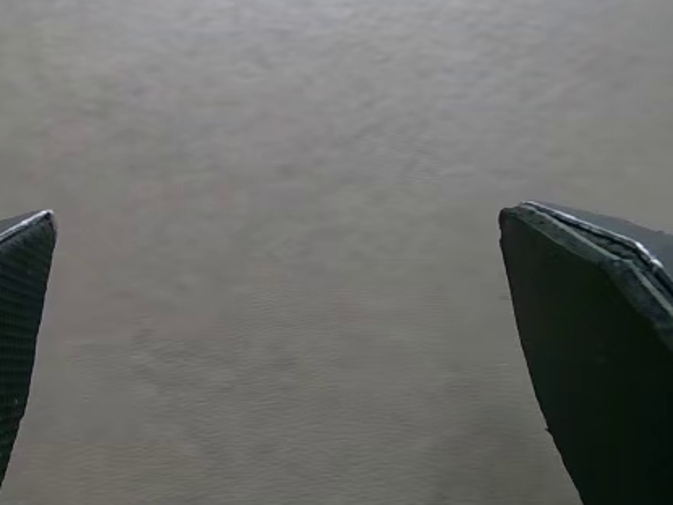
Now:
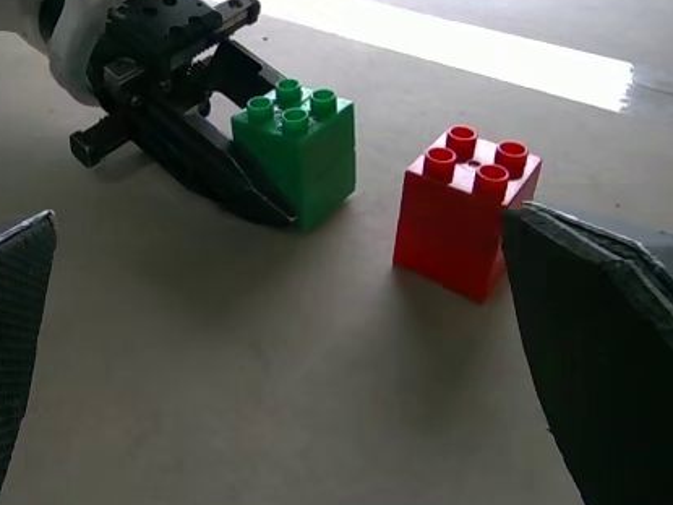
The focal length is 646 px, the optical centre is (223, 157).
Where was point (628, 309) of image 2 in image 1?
on the gripper
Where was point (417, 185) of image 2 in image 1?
moved
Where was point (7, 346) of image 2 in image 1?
on the gripper
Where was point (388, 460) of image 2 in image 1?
hidden
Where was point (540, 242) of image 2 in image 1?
on the gripper
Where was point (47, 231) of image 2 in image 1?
on the gripper
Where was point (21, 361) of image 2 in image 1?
on the gripper
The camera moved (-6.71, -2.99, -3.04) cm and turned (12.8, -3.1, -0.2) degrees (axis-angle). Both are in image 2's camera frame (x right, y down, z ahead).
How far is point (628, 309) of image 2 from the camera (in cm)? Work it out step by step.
Same point in image 1: it moves with the camera, so can't triangulate
Depth: about 6.8 cm
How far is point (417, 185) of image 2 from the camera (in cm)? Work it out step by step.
Same point in image 1: it moved, so can't triangulate
Depth: about 19.5 cm
